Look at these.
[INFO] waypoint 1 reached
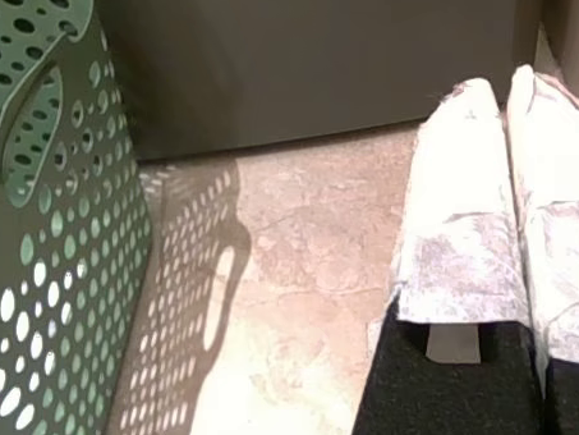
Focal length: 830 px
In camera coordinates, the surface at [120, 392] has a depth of 80.5 centimeters.
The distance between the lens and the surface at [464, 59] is 82.8 centimeters.
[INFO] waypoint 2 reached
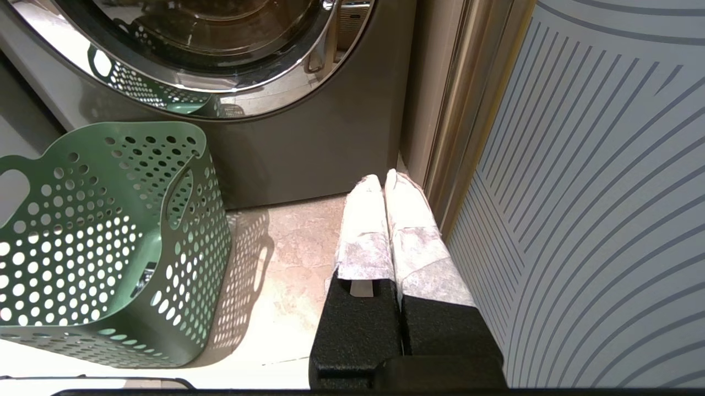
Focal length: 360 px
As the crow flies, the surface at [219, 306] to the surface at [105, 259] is 24.9 centimeters.
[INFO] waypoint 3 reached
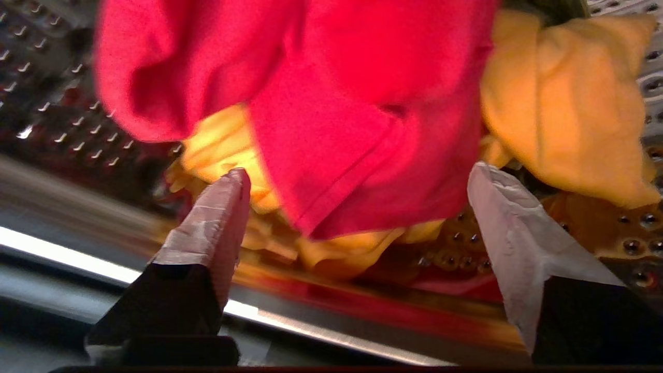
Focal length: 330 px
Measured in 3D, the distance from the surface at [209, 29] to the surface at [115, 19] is 3.0 centimeters.
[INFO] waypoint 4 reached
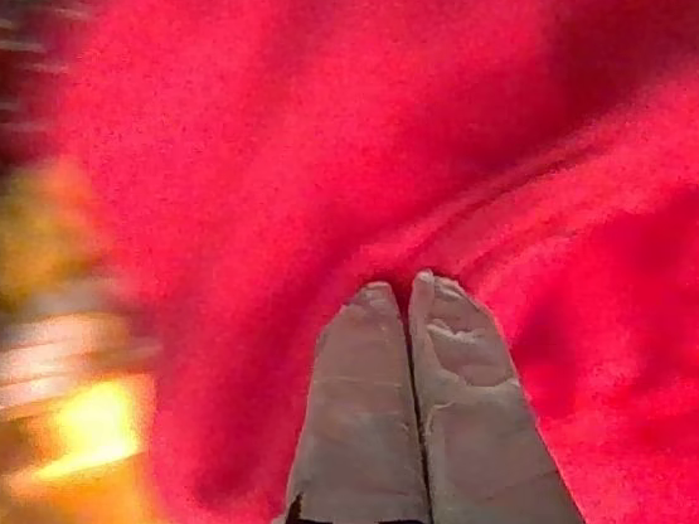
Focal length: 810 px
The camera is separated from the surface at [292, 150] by 14.9 centimeters.
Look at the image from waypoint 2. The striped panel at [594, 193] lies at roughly 23.7 centimeters from the camera.
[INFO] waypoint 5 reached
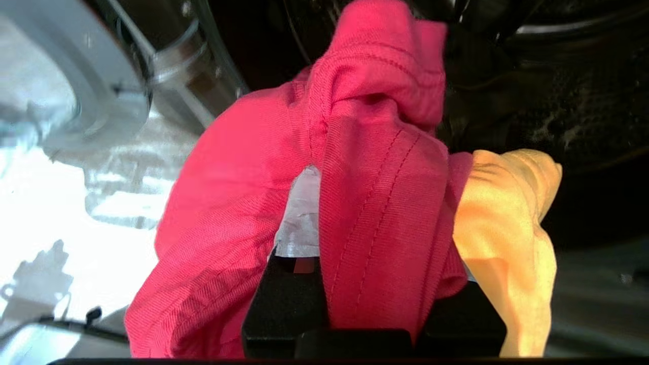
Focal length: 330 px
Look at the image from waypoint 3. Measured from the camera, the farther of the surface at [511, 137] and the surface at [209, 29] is the surface at [511, 137].
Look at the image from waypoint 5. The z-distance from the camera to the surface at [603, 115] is 48.4 centimeters.
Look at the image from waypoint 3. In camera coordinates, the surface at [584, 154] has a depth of 14.8 centimeters.
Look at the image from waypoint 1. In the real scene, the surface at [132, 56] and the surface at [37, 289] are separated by 28.3 centimeters, point to point.
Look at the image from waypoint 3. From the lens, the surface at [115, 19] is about 11.0 centimeters away.
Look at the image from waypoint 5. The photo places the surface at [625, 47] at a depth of 53.2 centimeters.
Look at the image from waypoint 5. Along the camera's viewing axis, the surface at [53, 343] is 72.7 centimeters out.
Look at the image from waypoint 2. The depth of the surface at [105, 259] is 72.0 centimeters.
